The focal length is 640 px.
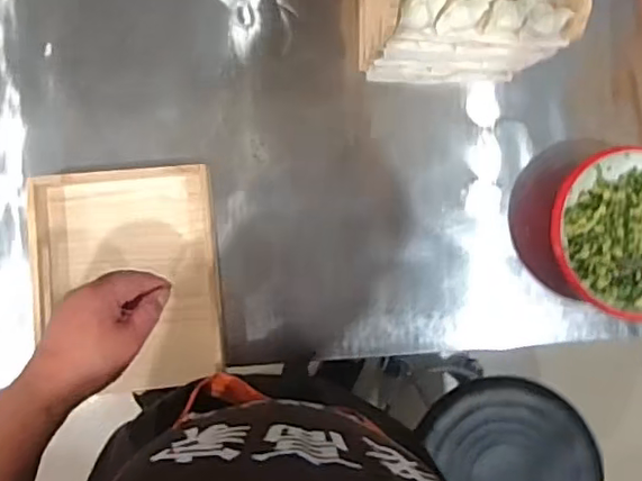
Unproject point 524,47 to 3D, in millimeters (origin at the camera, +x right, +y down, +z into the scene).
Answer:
(210, -200, 652)

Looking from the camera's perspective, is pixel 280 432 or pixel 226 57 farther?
pixel 226 57

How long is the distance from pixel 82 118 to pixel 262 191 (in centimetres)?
22.8

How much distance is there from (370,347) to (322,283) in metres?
0.096

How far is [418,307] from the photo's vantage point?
78.4 cm

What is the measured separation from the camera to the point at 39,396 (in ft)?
1.652

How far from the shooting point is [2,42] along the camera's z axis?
785 millimetres

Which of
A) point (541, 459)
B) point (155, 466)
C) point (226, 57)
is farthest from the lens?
point (541, 459)

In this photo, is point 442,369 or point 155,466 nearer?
point 155,466

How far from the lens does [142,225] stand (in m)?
0.749

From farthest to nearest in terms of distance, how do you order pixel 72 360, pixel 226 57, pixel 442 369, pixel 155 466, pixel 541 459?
pixel 442 369 → pixel 541 459 → pixel 226 57 → pixel 72 360 → pixel 155 466

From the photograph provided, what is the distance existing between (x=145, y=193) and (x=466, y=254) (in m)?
0.387

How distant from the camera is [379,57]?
71.0 centimetres

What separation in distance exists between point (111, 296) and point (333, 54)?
41.0 centimetres

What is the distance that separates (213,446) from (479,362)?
46.53 inches

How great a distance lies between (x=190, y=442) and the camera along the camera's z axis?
0.458 meters

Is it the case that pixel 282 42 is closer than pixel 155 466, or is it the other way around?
pixel 155 466

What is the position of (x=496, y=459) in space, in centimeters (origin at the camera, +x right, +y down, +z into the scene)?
(28.3, 35.0, 106.2)

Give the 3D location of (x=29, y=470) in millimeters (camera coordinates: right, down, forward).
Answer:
(-223, 175, 508)

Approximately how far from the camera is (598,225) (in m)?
0.753

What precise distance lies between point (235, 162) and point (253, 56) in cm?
12.8

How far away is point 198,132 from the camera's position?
0.753 metres

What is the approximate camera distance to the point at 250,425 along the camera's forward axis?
0.471 m
